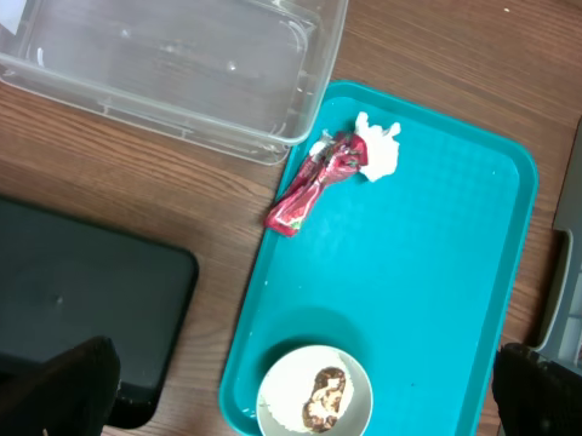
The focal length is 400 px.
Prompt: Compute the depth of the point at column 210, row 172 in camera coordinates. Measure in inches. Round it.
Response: 18 in

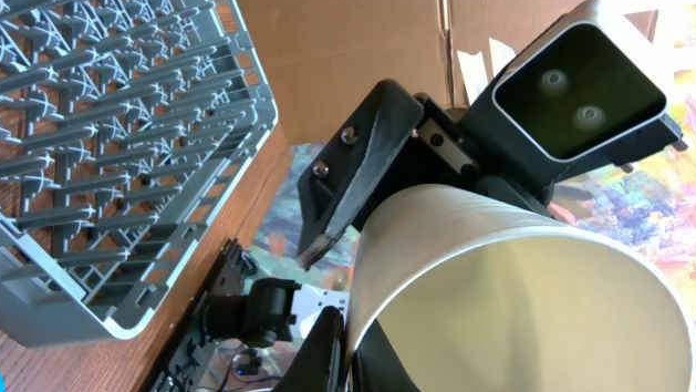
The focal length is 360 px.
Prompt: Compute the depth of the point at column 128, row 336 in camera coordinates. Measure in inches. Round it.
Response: 13 in

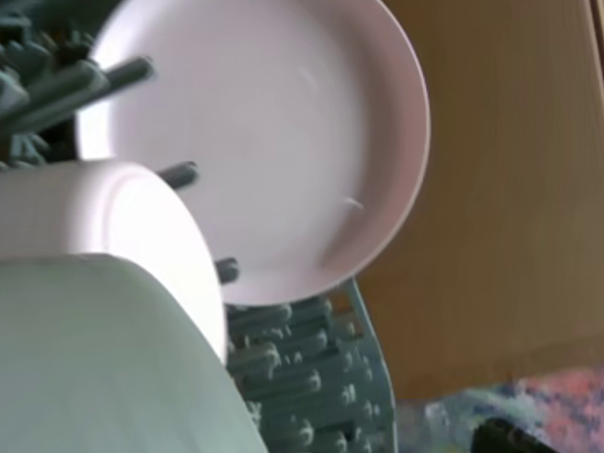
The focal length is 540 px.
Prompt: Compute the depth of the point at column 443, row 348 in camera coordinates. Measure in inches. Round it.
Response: 31 in

